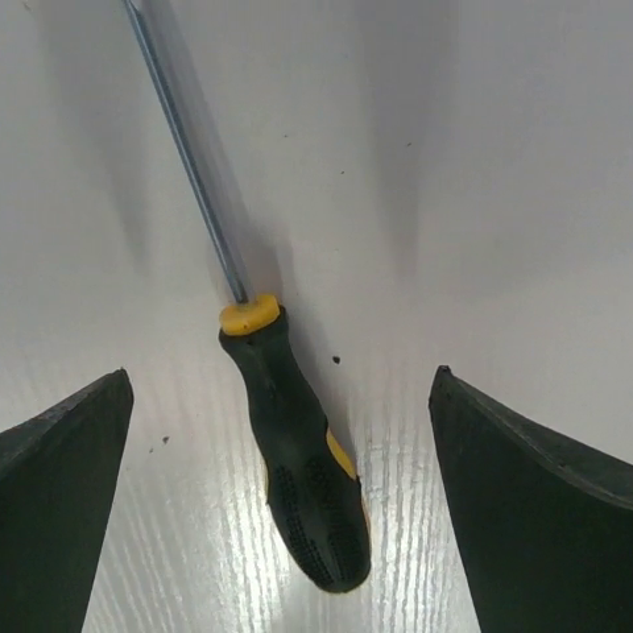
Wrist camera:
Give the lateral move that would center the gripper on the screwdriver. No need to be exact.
1 cm to the right

